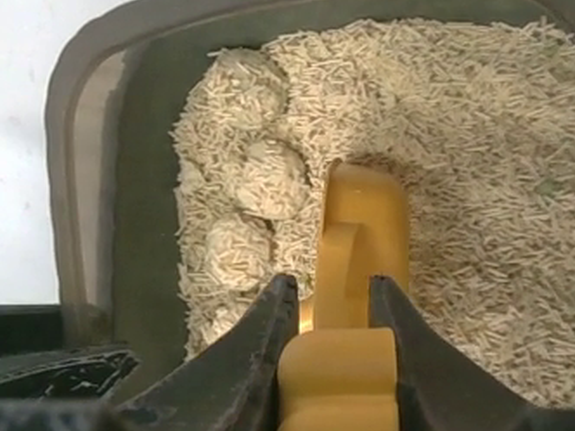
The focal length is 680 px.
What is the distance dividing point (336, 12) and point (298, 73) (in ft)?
0.119

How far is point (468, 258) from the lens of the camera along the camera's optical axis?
0.270 meters

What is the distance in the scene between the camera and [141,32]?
233mm

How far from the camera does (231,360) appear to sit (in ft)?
0.314

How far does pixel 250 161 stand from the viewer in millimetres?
310

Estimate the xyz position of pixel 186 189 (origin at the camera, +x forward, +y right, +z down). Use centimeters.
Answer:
(33.3, -4.9, -1.3)

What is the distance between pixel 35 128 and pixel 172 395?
15.74 inches

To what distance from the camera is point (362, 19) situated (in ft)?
0.946

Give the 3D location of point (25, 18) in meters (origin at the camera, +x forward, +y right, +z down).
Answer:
(0.454, -0.171, -0.130)

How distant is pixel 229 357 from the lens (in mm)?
97

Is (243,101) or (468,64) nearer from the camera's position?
(468,64)

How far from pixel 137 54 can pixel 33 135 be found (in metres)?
0.177

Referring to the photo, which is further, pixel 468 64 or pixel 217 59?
pixel 217 59

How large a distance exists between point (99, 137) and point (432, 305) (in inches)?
6.18

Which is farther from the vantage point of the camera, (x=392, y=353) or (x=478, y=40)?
(x=478, y=40)

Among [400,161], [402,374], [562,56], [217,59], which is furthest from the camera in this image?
[217,59]

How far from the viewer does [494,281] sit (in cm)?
26.3

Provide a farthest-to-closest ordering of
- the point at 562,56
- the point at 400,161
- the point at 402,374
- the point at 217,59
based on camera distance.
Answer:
the point at 217,59, the point at 400,161, the point at 562,56, the point at 402,374

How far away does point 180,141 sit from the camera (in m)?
0.333

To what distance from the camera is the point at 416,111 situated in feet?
0.928

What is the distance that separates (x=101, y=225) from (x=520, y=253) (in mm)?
174

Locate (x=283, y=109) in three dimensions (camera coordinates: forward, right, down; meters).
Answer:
(0.315, -0.002, -0.049)

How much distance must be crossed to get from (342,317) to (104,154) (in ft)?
0.582
